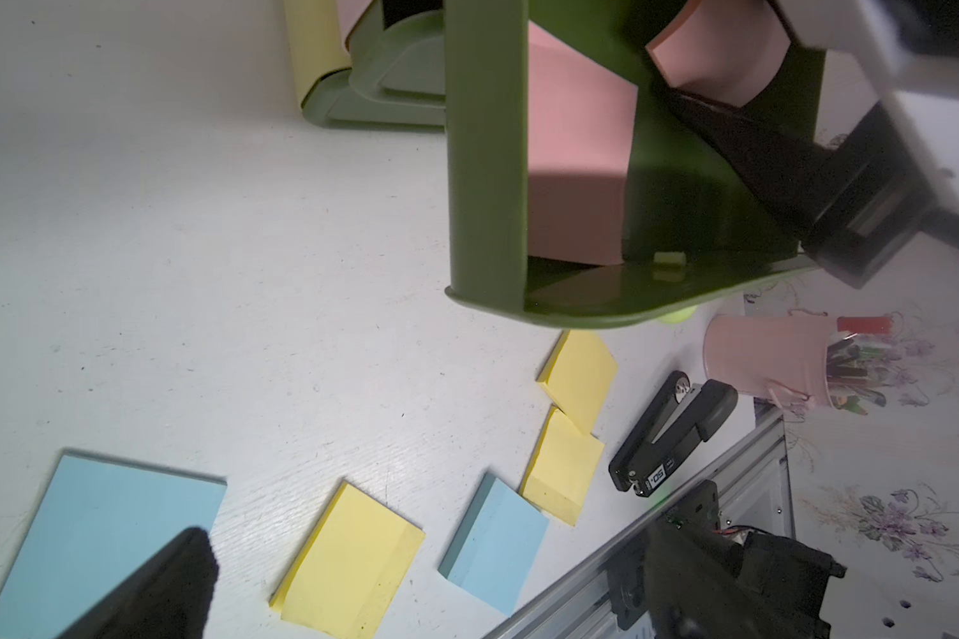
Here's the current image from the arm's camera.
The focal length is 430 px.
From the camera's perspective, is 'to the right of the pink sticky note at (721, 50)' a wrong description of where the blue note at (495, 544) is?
yes
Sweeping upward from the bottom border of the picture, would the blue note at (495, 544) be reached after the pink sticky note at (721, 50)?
no
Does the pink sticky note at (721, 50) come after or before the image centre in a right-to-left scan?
before
